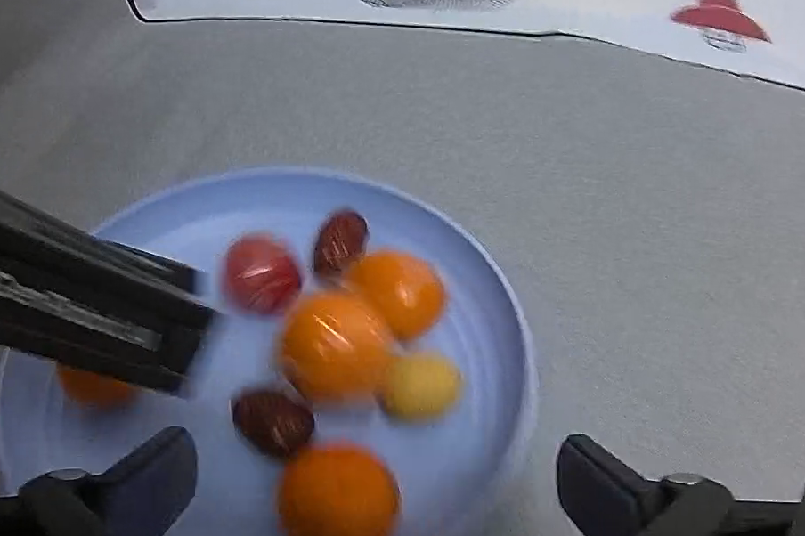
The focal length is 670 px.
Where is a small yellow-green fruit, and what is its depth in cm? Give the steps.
Pixel: (420, 385)
Endpoints: (383, 386), (461, 386)
Size in the image = 461 - 383 = 78 px
Actual size ~ 2.7 cm
Depth = focal length * actual size / size in the image = 670 * 2.7 / 78 = 23.2 cm
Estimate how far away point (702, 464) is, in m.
0.216
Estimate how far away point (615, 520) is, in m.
0.101
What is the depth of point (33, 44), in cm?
36.6
